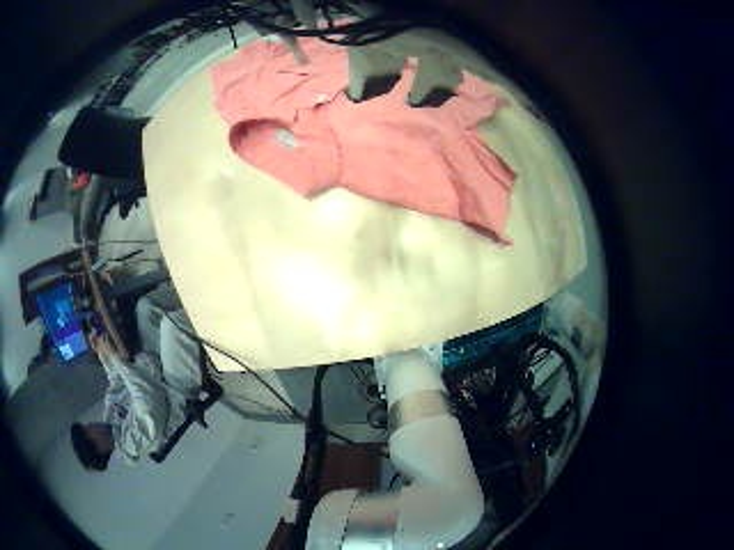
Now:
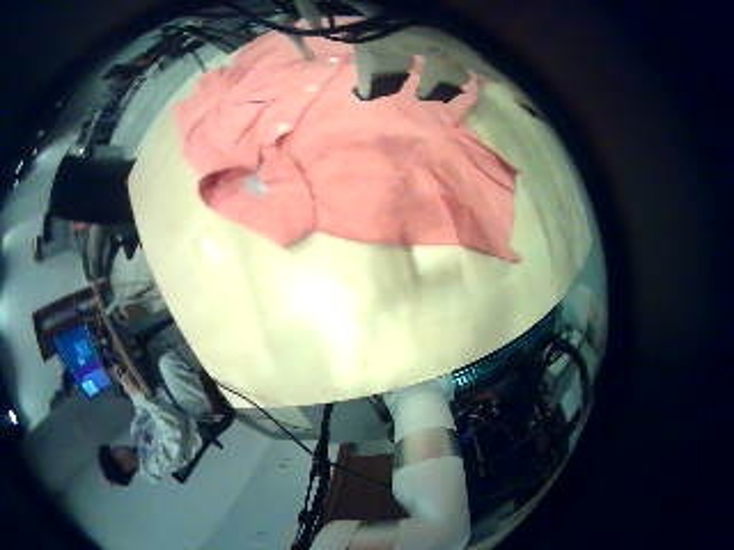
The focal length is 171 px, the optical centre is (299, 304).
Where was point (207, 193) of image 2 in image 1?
[236, 140]
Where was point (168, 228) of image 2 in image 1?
[183, 172]
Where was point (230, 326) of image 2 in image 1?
[231, 275]
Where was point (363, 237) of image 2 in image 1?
[380, 197]
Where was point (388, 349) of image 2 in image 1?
[390, 308]
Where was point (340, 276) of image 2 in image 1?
[355, 229]
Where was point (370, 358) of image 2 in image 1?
[371, 316]
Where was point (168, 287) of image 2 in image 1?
[170, 233]
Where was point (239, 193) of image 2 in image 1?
[268, 144]
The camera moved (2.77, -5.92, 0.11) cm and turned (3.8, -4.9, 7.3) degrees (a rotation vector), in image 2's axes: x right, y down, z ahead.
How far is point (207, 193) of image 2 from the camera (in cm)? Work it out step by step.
Match in image 1: (236, 140)
Lens distortion: too large to triangulate
Depth: about 21.1 cm
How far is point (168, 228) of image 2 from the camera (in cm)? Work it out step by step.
Match in image 1: (183, 172)
Lens distortion: too large to triangulate
Depth: about 28.0 cm
